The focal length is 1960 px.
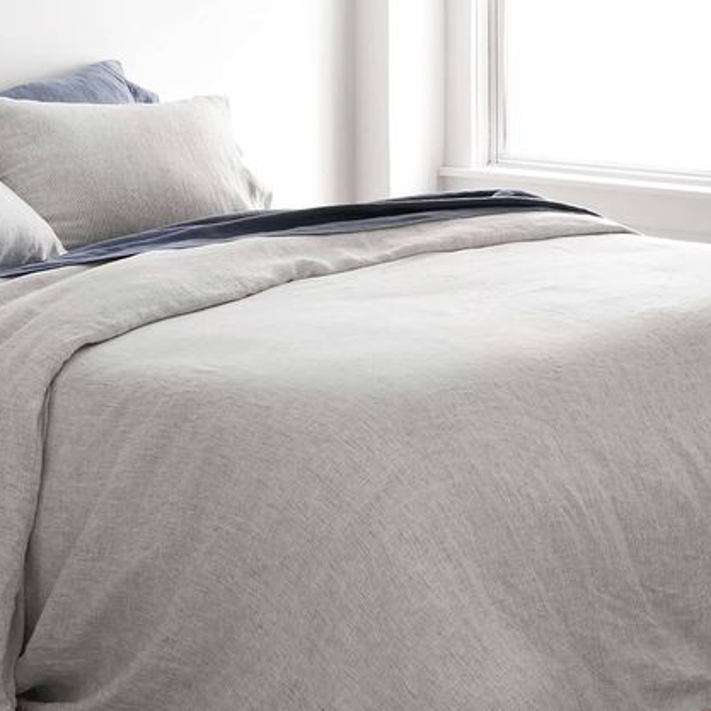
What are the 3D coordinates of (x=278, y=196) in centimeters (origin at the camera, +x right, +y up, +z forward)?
(-22, 46, 570)

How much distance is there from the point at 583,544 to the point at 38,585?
901 millimetres

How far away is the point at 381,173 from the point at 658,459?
2.82 metres

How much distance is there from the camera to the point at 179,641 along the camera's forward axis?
2948 millimetres

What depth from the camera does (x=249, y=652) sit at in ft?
9.33

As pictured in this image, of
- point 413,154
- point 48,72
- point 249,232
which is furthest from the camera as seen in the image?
point 413,154

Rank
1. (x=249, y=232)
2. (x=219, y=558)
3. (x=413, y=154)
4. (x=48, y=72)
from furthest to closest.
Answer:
(x=413, y=154), (x=48, y=72), (x=249, y=232), (x=219, y=558)

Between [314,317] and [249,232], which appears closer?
[314,317]

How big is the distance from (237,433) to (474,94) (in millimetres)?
3165

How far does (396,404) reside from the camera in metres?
2.92

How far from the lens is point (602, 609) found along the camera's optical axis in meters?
2.98

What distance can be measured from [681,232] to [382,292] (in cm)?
208

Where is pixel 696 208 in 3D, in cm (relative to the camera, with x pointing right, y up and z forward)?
(92, 40, 537)

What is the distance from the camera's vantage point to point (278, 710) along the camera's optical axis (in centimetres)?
280

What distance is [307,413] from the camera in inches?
114

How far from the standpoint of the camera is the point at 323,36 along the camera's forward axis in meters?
5.74

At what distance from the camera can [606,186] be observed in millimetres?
5579

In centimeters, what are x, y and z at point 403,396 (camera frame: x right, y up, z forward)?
(7, -6, 294)

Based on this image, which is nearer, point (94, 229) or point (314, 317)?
point (314, 317)

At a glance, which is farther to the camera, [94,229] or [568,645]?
[94,229]

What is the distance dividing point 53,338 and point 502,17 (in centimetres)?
296

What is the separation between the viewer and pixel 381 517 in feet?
9.10

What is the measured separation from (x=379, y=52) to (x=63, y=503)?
2.94 m
